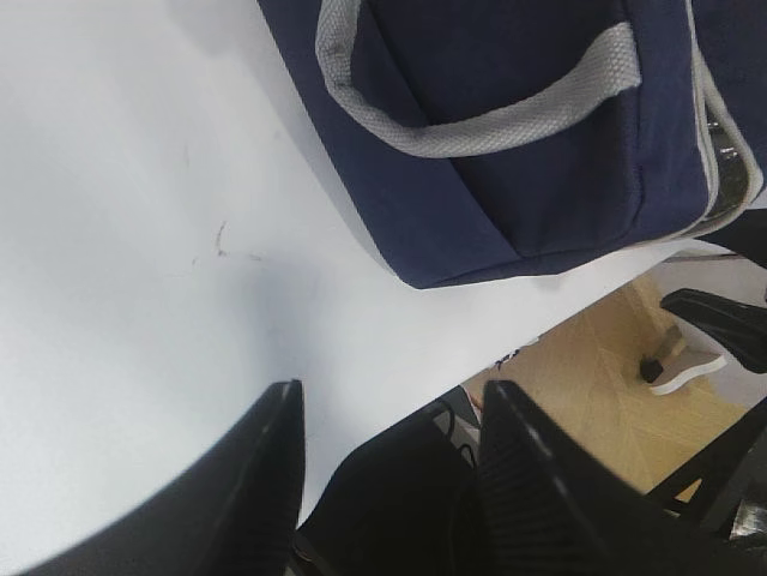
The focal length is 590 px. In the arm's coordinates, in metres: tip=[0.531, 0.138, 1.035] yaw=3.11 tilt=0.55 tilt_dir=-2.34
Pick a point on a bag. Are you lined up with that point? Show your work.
Bag: pixel (541, 143)
Going straight down, the gripper lands at: (230, 331)
Offset right in the image ≈ 0.098 m
Offset up in the image ≈ 0.085 m
Image right, in the arm's axes = (cos(yaw), sin(yaw)) = (cos(3.11), sin(3.11)) = (-1.000, 0.032)
Image up, in the arm's axes = (-sin(yaw), cos(yaw)) = (-0.032, -1.000)
Move = offset right × image right + offset up × image up = 0.098 × (-1.000, 0.032) + 0.085 × (-0.032, -1.000) = (-0.101, -0.082) m
Goal = tip + move = (0.531, 0.138) + (-0.101, -0.082) = (0.430, 0.056) m
Length of the move = √((-0.101)² + (-0.082)²) = 0.130 m
Lined up (within 0.02 m)? 0.130 ≥ 0.02, so no
